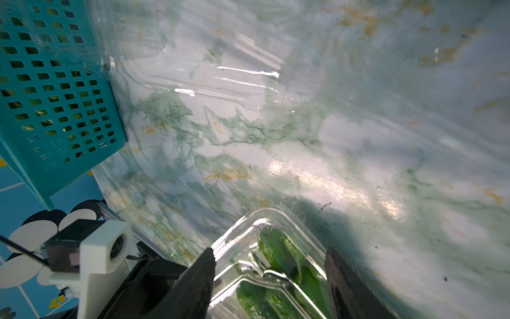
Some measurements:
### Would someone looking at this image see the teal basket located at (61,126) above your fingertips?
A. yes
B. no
A

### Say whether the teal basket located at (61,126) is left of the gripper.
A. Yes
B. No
A

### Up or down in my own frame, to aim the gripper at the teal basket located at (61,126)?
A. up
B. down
A

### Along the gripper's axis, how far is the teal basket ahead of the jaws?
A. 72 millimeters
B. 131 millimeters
B

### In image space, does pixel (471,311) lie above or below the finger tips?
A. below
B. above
A

